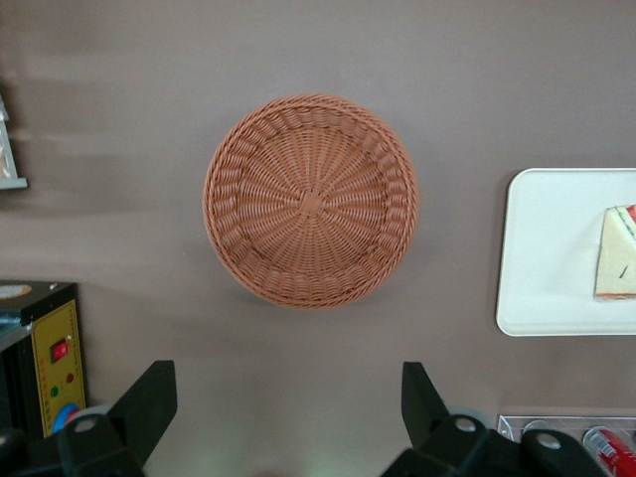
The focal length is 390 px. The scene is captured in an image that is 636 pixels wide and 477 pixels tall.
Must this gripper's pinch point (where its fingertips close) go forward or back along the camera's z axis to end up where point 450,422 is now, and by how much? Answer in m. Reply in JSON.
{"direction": "back", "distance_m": 0.058}

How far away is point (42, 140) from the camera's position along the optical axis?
1.830ft

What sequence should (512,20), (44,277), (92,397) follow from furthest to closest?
(92,397), (44,277), (512,20)

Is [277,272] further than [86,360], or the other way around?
[86,360]

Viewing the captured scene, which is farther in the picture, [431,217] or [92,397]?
[92,397]

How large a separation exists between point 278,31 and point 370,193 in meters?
0.26

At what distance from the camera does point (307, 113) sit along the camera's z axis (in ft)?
1.68

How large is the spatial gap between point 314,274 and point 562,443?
0.49 m

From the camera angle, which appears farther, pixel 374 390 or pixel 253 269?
pixel 374 390

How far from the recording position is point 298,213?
0.57 m

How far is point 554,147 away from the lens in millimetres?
564

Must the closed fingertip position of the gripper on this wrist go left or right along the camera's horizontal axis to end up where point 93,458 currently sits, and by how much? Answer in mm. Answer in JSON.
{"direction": "left", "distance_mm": 39}

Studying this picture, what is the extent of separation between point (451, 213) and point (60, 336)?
60.8cm

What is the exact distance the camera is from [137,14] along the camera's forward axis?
1.721ft

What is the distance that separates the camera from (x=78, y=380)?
60.7 cm

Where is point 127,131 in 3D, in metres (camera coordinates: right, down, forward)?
(-0.280, -0.163, 0.556)

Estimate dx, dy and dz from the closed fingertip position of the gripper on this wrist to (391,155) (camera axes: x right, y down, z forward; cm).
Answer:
(10.6, -17.1, 35.3)

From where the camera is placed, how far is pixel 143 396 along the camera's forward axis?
4.76 inches

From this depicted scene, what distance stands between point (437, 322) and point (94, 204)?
562 millimetres

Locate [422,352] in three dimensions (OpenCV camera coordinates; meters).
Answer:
(0.167, 0.178, 0.630)

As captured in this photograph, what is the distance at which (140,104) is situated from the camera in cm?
54.8

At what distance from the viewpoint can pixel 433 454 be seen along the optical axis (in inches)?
3.48

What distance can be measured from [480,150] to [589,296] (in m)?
0.30

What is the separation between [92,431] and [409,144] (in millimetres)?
535

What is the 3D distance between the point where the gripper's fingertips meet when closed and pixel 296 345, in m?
0.48

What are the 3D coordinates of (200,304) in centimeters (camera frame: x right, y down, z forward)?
(-19.1, 9.7, 61.0)

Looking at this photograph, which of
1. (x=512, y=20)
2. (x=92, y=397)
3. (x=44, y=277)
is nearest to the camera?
(x=512, y=20)
